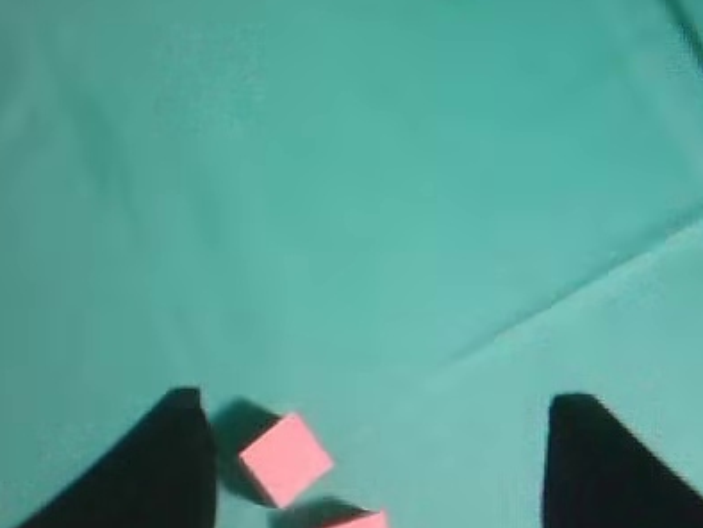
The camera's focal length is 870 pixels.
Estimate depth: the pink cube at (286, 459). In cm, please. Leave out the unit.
40.7
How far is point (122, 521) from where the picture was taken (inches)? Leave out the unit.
3.4
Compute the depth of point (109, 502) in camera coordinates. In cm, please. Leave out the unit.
8.9
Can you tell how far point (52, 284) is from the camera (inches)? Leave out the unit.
17.1
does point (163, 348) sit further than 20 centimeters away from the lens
yep
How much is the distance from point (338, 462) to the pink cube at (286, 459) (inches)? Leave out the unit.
1.7
